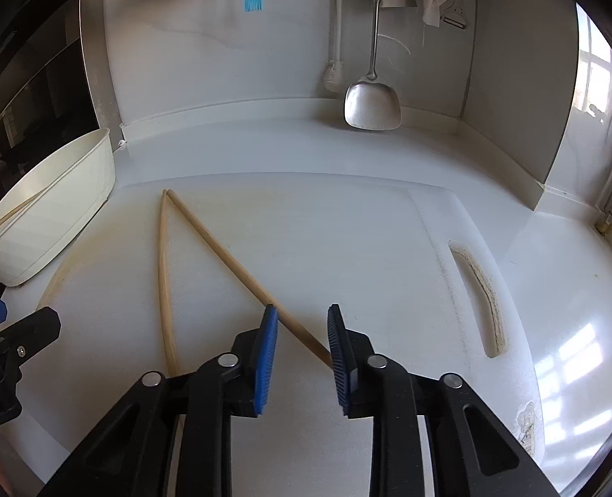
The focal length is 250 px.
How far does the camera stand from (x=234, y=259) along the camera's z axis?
161mm

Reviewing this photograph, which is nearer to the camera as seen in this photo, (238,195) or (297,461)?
(297,461)

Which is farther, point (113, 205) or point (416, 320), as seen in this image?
point (113, 205)

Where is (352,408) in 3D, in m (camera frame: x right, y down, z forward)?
(0.014, 0.048, 0.063)

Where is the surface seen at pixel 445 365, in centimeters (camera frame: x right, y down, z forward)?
(7.6, 6.2, 10.8)

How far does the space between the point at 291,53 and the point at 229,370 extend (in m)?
0.477

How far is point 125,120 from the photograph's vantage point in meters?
0.398

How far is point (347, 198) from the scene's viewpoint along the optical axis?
0.692 feet

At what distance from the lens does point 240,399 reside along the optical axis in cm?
6.2

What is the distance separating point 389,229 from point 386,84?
301 millimetres

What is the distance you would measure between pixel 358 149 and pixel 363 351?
0.952 ft

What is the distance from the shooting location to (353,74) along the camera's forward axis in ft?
1.206

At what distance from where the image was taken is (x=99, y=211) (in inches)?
8.38

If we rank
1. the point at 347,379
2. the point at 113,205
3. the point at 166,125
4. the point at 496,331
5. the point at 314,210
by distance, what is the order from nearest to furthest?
the point at 347,379 → the point at 496,331 → the point at 314,210 → the point at 113,205 → the point at 166,125

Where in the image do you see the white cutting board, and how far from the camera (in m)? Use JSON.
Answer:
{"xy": [341, 240], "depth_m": 0.175}

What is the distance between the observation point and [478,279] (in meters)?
0.152

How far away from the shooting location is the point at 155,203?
21.4 centimetres

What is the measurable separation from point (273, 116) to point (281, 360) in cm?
43.9
